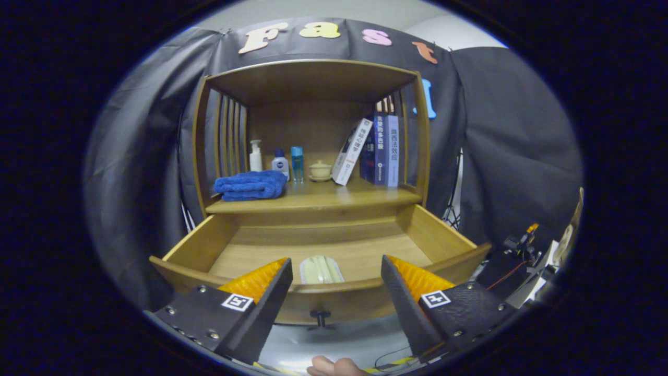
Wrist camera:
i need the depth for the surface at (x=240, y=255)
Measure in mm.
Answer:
337 mm
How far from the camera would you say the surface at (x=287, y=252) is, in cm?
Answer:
36.9 cm
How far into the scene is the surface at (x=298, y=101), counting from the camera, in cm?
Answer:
58.5 cm
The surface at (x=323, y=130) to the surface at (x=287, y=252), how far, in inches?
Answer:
21.4 in
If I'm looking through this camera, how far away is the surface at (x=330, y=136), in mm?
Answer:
666 mm
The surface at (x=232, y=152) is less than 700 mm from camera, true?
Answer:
Yep
